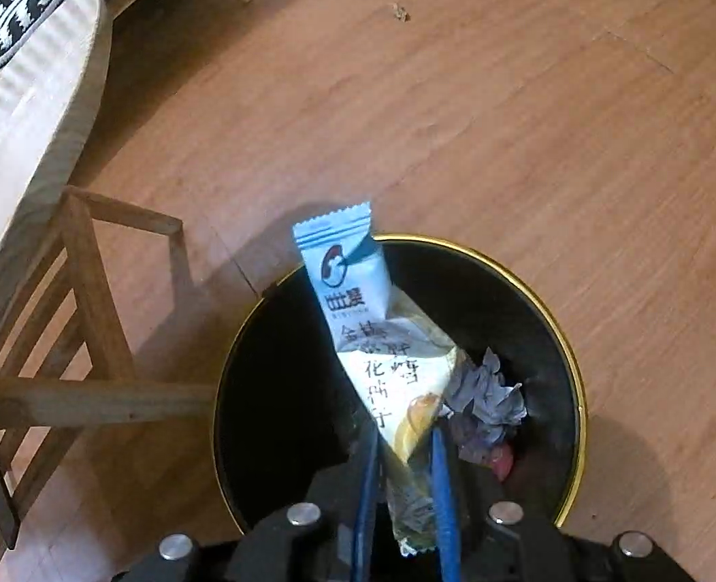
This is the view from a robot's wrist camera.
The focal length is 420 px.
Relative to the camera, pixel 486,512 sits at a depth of 2.9 in.
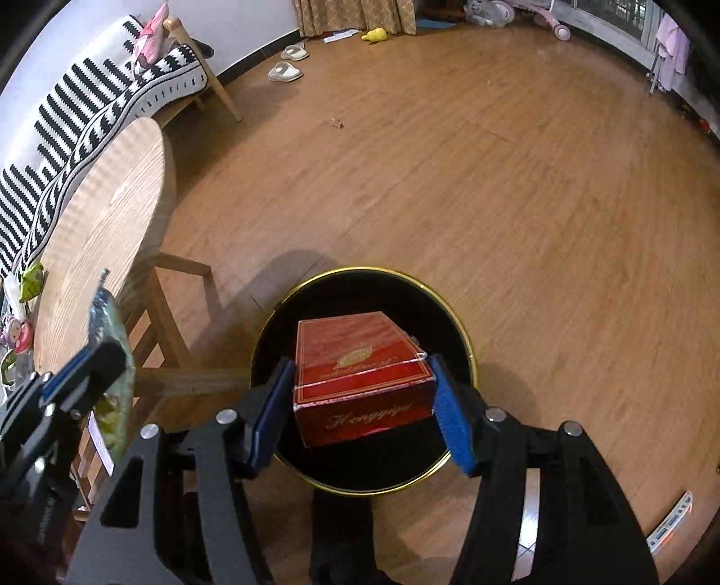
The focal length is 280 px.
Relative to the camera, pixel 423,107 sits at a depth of 29.4 in.
